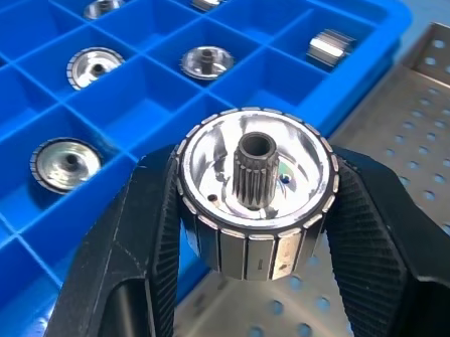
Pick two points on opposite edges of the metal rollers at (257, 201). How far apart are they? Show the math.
Actual span ≈ 3.8 cm
Opposite edges: (257, 108), (257, 279)
Apparent span = 279 - 108 = 171 px
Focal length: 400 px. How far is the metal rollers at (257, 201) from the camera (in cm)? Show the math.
Distance = focal length · actual span / apparent span = 400 · 3.8 / 171 = 8.9 cm
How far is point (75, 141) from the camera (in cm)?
21.7
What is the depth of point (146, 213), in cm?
6.8
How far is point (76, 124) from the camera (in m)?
0.226
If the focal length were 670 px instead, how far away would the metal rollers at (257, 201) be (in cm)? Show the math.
Distance = focal length · actual span / apparent span = 670 · 3.8 / 171 = 14.9 cm
